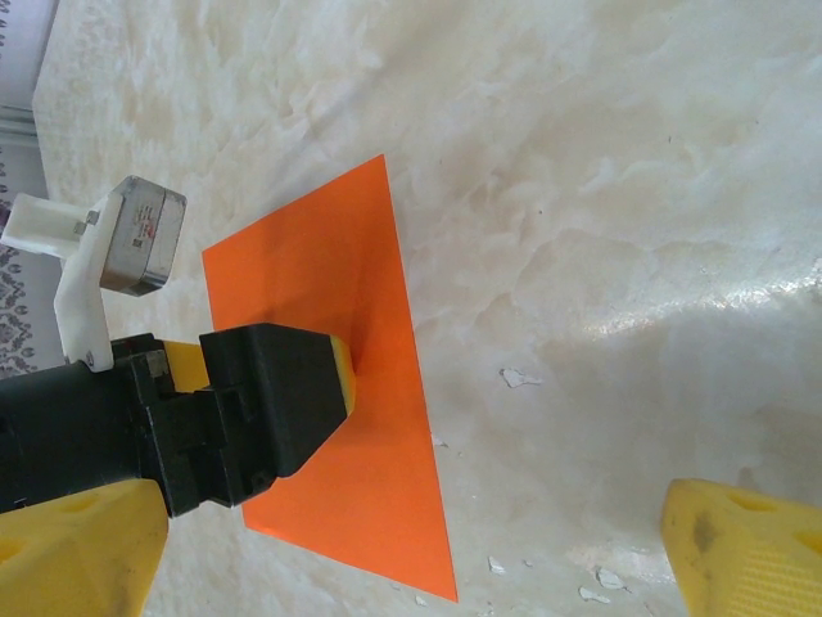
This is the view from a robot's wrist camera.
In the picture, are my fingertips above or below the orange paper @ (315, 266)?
The fingertips appear below the orange paper @ (315, 266) in the picture.
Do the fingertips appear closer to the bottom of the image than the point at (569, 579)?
No.
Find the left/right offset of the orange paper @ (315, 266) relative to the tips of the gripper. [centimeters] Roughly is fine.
About 5 cm left.
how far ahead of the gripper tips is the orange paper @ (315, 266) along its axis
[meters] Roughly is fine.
About 0.18 m, forward only.
